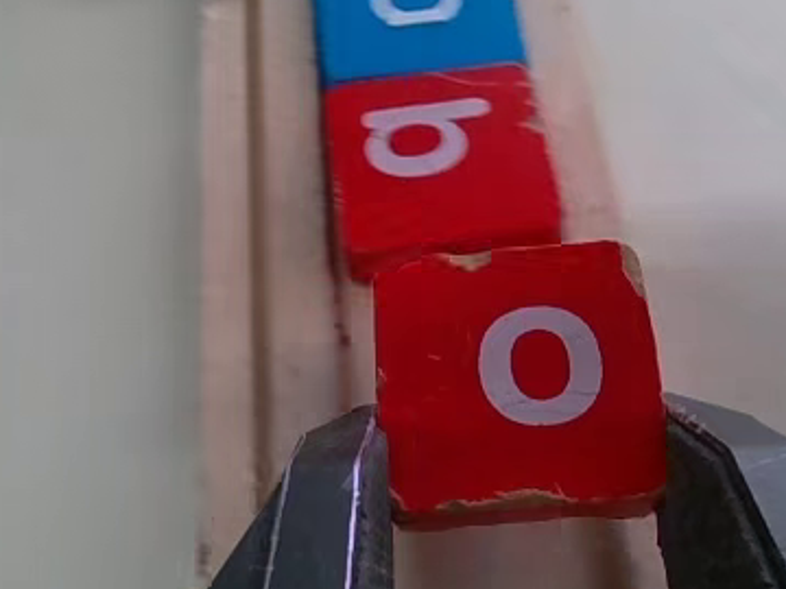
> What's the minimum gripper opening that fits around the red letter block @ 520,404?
30 millimeters
